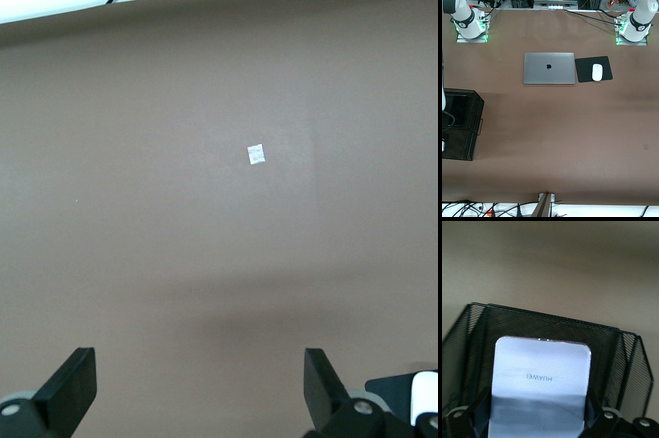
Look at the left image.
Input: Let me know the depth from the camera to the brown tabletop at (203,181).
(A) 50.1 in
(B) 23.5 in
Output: (B) 23.5 in
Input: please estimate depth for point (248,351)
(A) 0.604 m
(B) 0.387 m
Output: (A) 0.604 m
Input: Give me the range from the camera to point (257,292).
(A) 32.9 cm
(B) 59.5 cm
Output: (B) 59.5 cm
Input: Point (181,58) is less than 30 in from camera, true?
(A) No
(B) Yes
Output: (B) Yes
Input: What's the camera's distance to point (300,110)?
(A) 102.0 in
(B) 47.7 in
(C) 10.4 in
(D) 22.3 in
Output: (D) 22.3 in
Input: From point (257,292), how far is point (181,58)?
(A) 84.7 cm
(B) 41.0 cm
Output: (B) 41.0 cm
